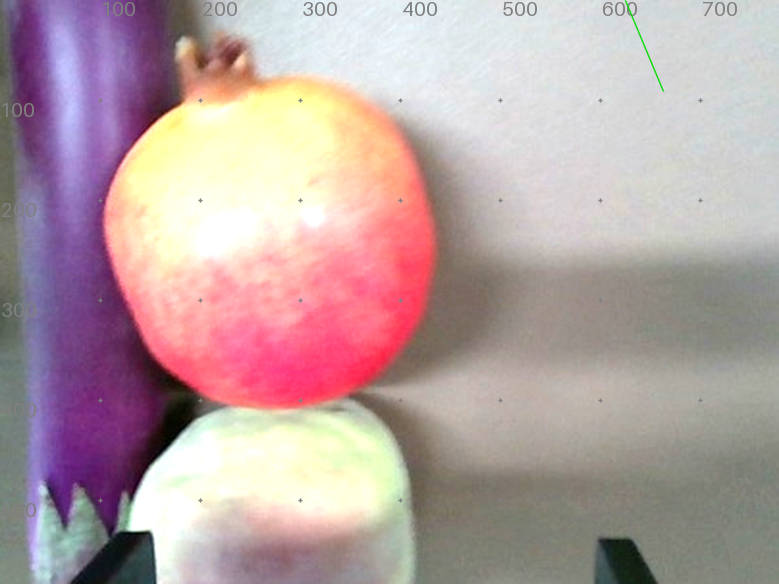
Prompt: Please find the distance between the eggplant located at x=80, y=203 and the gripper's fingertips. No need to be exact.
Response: 12 centimeters

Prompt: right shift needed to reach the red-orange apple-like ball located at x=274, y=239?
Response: No

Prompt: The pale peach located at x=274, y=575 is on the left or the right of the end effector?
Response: Left

